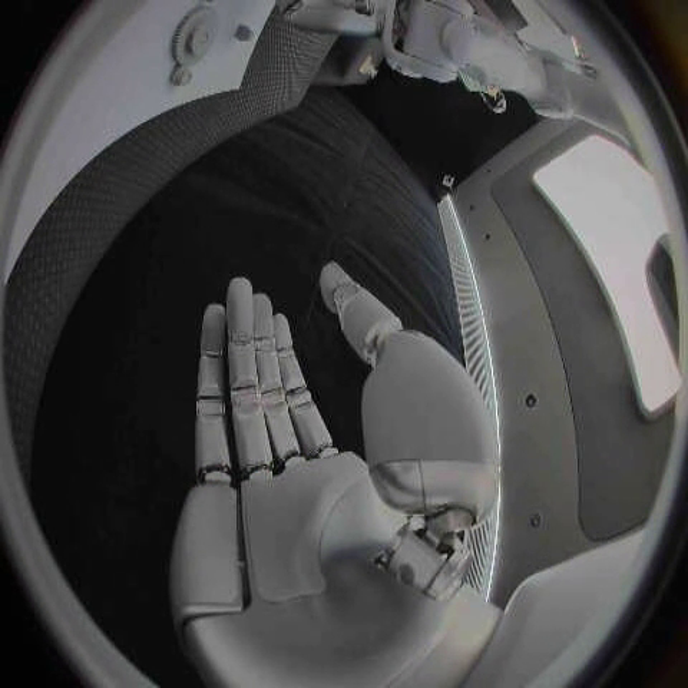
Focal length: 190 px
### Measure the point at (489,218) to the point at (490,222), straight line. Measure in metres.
0.070 m.

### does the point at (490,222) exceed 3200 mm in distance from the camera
No.

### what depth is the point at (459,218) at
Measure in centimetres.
207.5 cm.

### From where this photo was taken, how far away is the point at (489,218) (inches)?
68.6 in.

